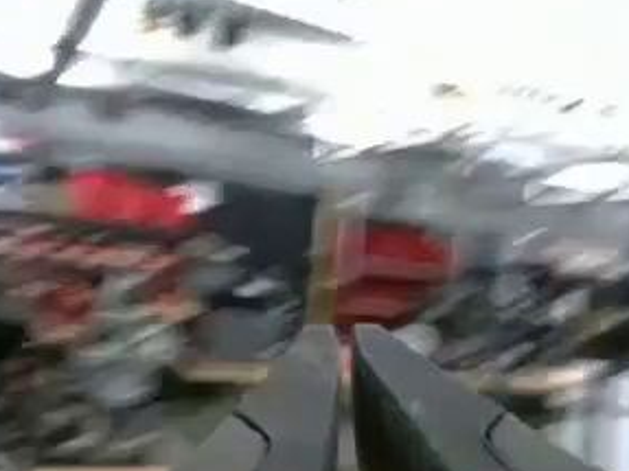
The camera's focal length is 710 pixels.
the spot at pixel (476,29) depth ... 4.12m
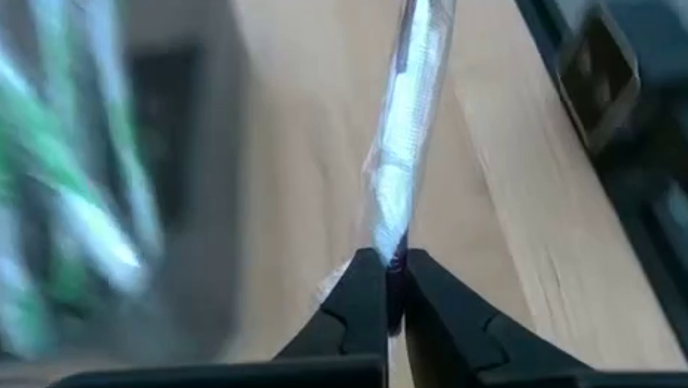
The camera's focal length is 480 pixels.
the spot at pixel (305,241) depth ... 0.19m
